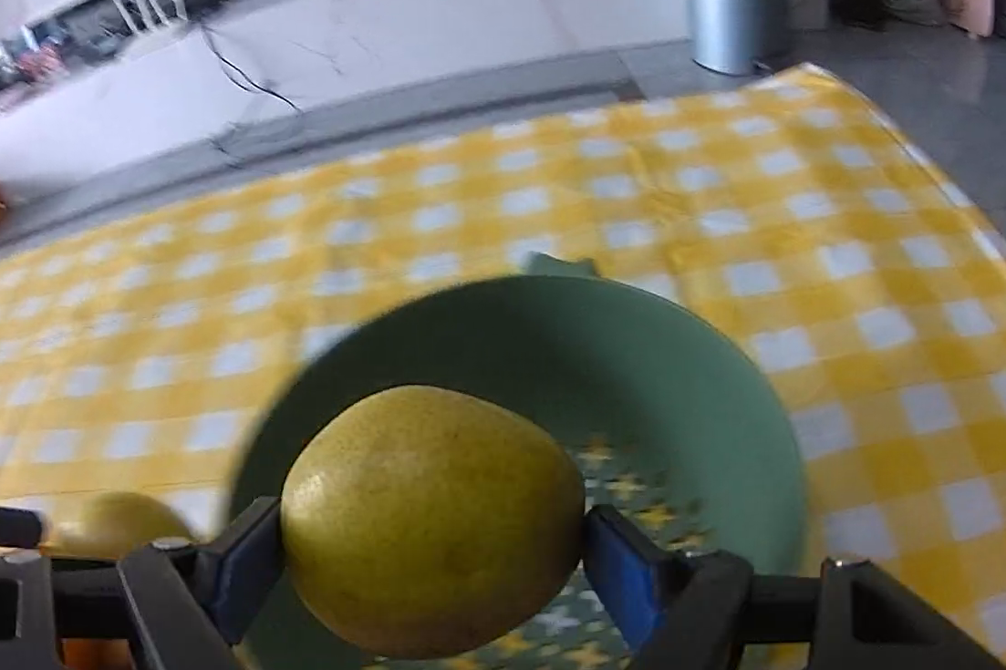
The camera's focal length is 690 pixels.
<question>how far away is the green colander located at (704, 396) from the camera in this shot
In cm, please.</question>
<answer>Estimated at 24.4 centimeters.</answer>
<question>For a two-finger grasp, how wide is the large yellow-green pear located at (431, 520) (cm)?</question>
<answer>About 5.7 centimeters across.</answer>
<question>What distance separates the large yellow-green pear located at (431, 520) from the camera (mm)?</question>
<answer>It's about 114 millimeters away.</answer>
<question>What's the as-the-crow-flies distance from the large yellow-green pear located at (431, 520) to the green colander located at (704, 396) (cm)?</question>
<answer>My estimate is 16.5 centimeters.</answer>
